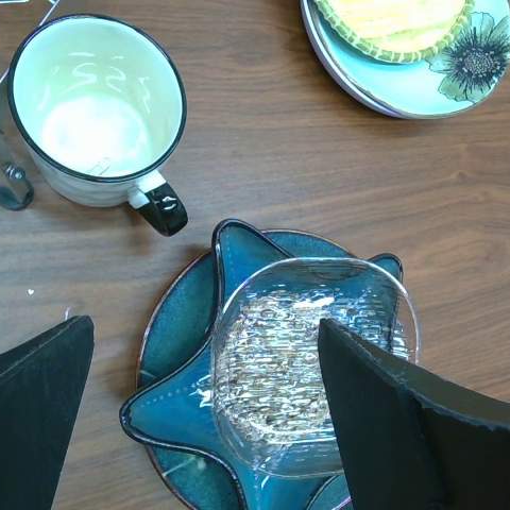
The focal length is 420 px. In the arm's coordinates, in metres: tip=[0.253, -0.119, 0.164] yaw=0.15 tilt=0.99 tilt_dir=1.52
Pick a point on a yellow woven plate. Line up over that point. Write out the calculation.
Yellow woven plate: pixel (392, 31)
Spot straight below the gripper: (156, 318)
Gap right in the image: about 0.191 m
Gap up in the image: about 0.237 m
Image right, in the arm's axes = (cos(yaw), sin(yaw)) = (cos(0.15), sin(0.15)) = (0.989, 0.149)
Image up, in the arm's axes = (-sin(yaw), cos(yaw)) = (-0.149, 0.989)
Move = gap right * image right + gap up * image up = 0.191 * (0.989, 0.149) + 0.237 * (-0.149, 0.989) = (0.154, 0.263) m
Goal = tip + move = (0.253, -0.119) + (0.154, 0.263) = (0.407, 0.144) m
Distance to move = sqrt(0.154^2 + 0.263^2) = 0.305 m
Lined up already (within 0.02 m)? 0.305 >= 0.02, so no
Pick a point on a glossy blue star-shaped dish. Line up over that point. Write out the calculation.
Glossy blue star-shaped dish: pixel (168, 414)
Spot straight below the gripper: (156, 318)
Gap right in the image: about 0.006 m
Gap up in the image: about -0.056 m
Image right, in the arm's axes = (cos(yaw), sin(yaw)) = (cos(0.15), sin(0.15)) = (0.989, 0.149)
Image up, in the arm's axes = (-sin(yaw), cos(yaw)) = (-0.149, 0.989)
Move = gap right * image right + gap up * image up = 0.006 * (0.989, 0.149) + (-0.056) * (-0.149, 0.989) = (0.014, -0.054) m
Goal = tip + move = (0.253, -0.119) + (0.014, -0.054) = (0.267, -0.173) m
Distance to move = sqrt(0.014^2 + (-0.054)^2) = 0.056 m
Lined up already (within 0.02 m)? 0.056 >= 0.02, so no
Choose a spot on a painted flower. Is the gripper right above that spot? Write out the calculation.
Painted flower: pixel (474, 63)
Spot straight below the gripper: (156, 318)
Gap right in the image: about 0.280 m
Gap up in the image: about 0.227 m
Image right, in the arm's axes = (cos(yaw), sin(yaw)) = (cos(0.15), sin(0.15)) = (0.989, 0.149)
Image up, in the arm's axes = (-sin(yaw), cos(yaw)) = (-0.149, 0.989)
Move = gap right * image right + gap up * image up = 0.280 * (0.989, 0.149) + 0.227 * (-0.149, 0.989) = (0.243, 0.266) m
Goal = tip + move = (0.253, -0.119) + (0.243, 0.266) = (0.496, 0.147) m
Distance to move = sqrt(0.243^2 + 0.266^2) = 0.360 m
Lined up (within 0.02 m)? 0.360 >= 0.02, so no
